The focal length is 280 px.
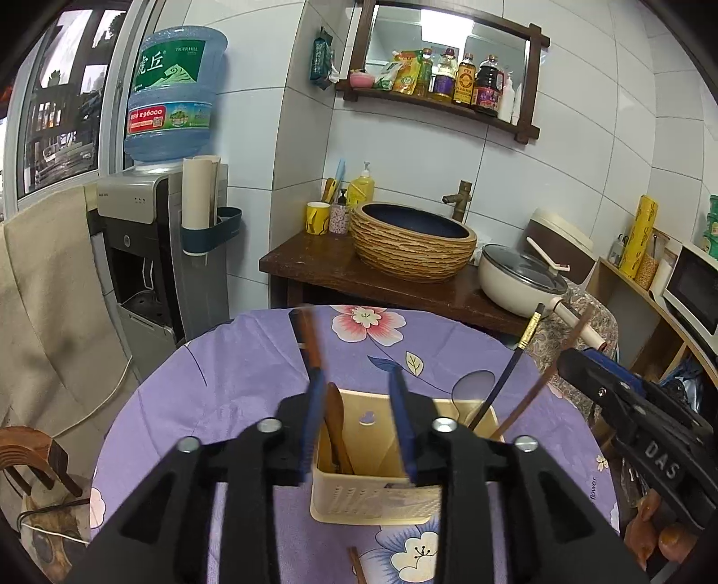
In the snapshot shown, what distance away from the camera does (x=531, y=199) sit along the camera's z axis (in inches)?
34.50

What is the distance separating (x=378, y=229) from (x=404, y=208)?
32.5 cm

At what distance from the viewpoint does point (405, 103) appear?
2.686 ft

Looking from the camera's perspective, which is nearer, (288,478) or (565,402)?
(288,478)

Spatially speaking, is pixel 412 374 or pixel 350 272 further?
pixel 350 272

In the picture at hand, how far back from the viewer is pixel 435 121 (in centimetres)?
82.9

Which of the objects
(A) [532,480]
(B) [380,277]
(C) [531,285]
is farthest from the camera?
(B) [380,277]

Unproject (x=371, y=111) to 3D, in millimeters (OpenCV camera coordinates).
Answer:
(50, -725, 859)

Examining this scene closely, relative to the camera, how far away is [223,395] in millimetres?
327

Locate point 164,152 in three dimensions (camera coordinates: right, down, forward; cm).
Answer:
(-48.6, -37.6, 48.4)

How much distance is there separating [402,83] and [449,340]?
848 mm

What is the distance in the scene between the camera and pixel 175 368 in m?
0.34

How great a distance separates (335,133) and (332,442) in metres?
1.06

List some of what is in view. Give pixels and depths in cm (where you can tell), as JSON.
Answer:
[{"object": "purple flowered tablecloth", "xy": [234, 373], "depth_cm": 36.2}, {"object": "microwave", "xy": [691, 287]}, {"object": "cream utensil holder", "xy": [381, 480], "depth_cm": 14.1}, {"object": "dark wooden counter", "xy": [341, 269], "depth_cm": 73.8}, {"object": "cream pot", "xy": [520, 278], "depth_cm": 59.6}, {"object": "brown chopstick", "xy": [310, 345], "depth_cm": 15.5}]

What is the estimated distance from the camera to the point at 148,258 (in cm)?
53.6

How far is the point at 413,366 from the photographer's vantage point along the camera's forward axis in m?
0.45

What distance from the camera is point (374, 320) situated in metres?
0.54

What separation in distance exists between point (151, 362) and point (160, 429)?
67.5cm
